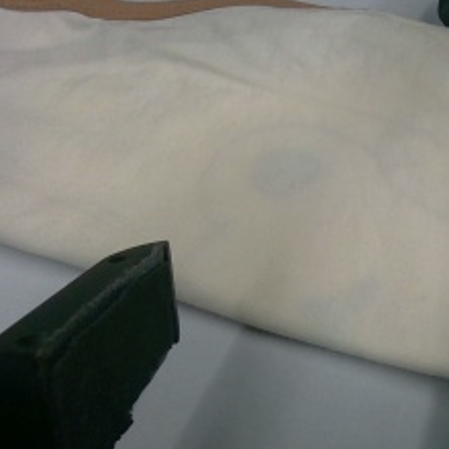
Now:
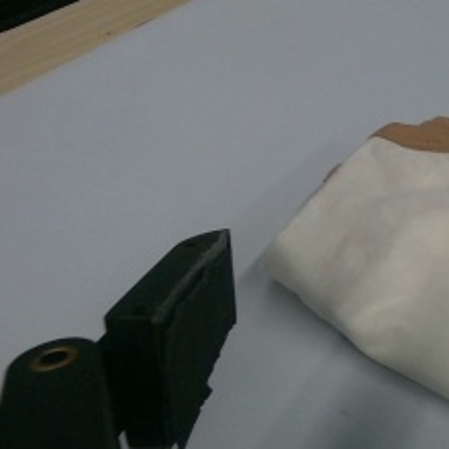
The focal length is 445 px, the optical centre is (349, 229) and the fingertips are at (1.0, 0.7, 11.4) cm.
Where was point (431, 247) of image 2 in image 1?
[15, 101]
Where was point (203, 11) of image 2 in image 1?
out of view
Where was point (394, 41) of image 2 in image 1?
out of view
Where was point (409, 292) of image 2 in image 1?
out of view
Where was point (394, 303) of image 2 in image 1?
out of view
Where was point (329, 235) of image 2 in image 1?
out of view
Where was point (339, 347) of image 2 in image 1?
out of view
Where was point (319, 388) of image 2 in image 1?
out of view
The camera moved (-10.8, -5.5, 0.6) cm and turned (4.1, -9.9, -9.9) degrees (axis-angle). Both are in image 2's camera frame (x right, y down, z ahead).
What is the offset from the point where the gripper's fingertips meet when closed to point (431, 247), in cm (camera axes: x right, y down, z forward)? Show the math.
Same point in image 1: (15, 101)
Lens distortion: small
Without the rotation = (15, 101) rotated by (-4.1, 9.9, 9.9) degrees = (147, 103)
Disparity in x = 147 − 431 = -284 px
Pixels from centre = 147 − 349 = -202 px
Depth = (focal length × move right − pixels from centre × move ahead) ÷ disparity = (445 × (-10.8) − (-202) × 0.6) ÷ (-284) = (-4806 − (-121.2)) ÷ (-284) = -4684.8 ÷ (-284) = 16.5 cm
Right of the camera = (x − centre x) × depth ÷ focal length = (431 − 349) × 16.5 ÷ 445 = 3.0 cm
Down from the camera = (y − centre y) × depth ÷ focal length = (247 − 229) × 16.5 ÷ 445 = 0.7 cm
From the fingertips = (right, down, depth) − fingertips = (3.0, 0.7, 16.5) − (1.0, 0.7, 11.4) = (2.0, 0.0, 5.1) cm
Between the fingers? no
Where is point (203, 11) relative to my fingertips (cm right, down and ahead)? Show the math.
Same point in image 1: out of view, so can't triangulate
Depth by eye ≈ 27.9 cm
Right of the camera ≈ -9.3 cm
Down from the camera ≈ -13.8 cm
From the fingertips = (right, down, depth) − fingertips = (-9.3, -13.8, 27.9) − (1.0, 0.7, 11.4) = (-10.3, -14.5, 16.5) cm
Between the fingers? no
